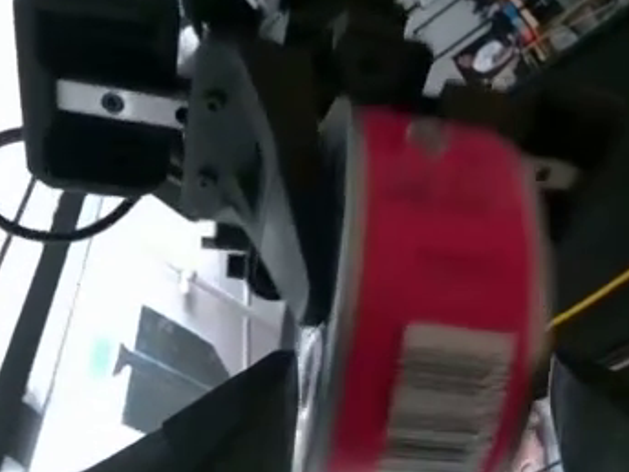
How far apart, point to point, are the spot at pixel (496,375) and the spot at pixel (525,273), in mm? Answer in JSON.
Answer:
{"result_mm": 19}
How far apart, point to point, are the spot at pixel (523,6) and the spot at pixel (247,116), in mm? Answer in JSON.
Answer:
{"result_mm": 4236}
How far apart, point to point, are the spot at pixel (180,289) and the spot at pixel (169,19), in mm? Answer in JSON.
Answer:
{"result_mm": 2737}
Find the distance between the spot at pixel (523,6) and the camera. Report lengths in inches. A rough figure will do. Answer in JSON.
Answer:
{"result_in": 152}
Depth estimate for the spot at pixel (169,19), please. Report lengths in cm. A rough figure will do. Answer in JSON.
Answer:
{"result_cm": 18}
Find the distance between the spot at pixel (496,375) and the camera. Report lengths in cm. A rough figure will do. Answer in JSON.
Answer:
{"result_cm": 10}
